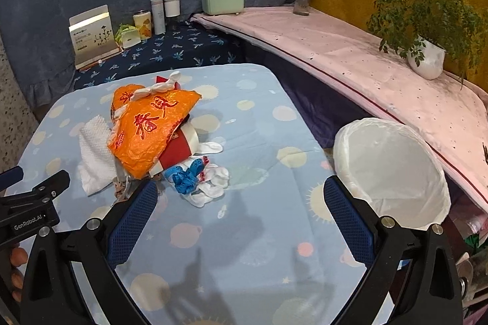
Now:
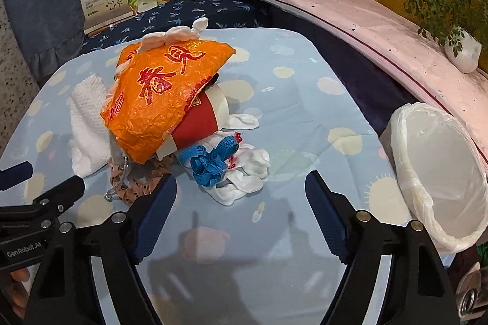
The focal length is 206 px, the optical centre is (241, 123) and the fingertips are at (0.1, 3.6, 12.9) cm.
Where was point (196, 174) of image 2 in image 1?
[176, 185]
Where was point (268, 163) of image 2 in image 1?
[227, 177]
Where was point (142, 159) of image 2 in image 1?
[140, 176]
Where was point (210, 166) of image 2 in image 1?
[185, 179]
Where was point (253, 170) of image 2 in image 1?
[217, 182]
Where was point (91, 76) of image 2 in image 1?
[96, 117]
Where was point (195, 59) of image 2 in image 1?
[171, 106]
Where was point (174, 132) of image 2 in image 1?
[160, 157]
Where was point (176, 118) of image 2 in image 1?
[161, 148]
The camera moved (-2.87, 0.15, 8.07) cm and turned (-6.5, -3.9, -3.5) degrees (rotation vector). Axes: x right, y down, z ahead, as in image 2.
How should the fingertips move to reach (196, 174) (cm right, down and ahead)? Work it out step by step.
In image 1: (176, 185)
Lens distortion: too large to triangulate
Depth ≈ 16.9 cm
Right of the camera ≈ -3.8 cm
Down from the camera ≈ 4.3 cm
From the fingertips = (right, down, depth) - fingertips = (-3.8, 4.3, 16.9) - (0.1, 3.6, 12.9) = (-3.9, 0.7, 4.0) cm
If I closed now, would that point be between the fingertips? no
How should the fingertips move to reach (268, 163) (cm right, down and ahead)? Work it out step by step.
In image 1: (227, 177)
Lens distortion: small
Without the rotation = (227, 177) rotated by (6.5, 3.9, 3.5) degrees = (239, 152)
Parallax in x = 239 - 268 = -29 px
Pixels from centre = 239 - 241 = -2 px
Depth = (focal length × move right - pixels from centre × move ahead) / parallax = (206 × (-2.87) - (-2) × 8.07) / (-29) = (-591.22 - (-16.14)) / (-29) = -575.08 / (-29) = 19.8 cm
Right of the camera ≈ 2.6 cm
Down from the camera ≈ 4.0 cm
From the fingertips = (right, down, depth) - fingertips = (2.6, 4.0, 19.8) - (0.1, 3.6, 12.9) = (2.5, 0.4, 6.9) cm
If I closed now, would that point be between the fingertips? no
